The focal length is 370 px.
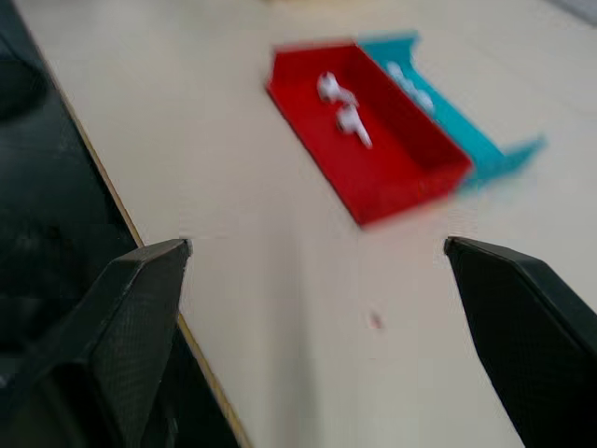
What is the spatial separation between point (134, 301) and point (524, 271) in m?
0.074

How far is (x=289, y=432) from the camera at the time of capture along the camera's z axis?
6.73 inches

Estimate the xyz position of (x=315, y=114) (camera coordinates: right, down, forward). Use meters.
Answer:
(0.018, -0.094, 0.314)

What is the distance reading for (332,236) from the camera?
24.3 centimetres

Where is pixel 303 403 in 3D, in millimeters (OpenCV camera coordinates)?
(5, 89, 180)

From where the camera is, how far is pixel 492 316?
7.8 centimetres

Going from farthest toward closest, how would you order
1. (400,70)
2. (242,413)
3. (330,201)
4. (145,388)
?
(400,70) > (330,201) > (242,413) > (145,388)

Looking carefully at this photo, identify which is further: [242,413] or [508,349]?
[242,413]

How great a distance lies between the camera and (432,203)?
27.3 centimetres

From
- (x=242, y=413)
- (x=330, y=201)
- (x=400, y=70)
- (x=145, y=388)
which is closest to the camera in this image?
(x=145, y=388)

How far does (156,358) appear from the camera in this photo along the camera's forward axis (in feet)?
0.246

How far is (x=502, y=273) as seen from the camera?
2.97 inches

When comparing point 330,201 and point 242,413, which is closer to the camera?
point 242,413

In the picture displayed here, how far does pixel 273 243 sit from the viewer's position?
0.231 metres

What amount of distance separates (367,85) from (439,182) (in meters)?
0.130

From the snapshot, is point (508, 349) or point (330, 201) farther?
point (330, 201)

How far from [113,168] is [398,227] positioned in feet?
0.653

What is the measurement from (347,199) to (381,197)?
0.036m

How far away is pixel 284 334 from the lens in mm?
199

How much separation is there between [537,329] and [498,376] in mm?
18

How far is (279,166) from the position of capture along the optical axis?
0.905 feet

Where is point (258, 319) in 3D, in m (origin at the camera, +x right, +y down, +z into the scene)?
(-0.019, 0.053, 0.201)

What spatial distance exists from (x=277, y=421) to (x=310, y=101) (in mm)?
253
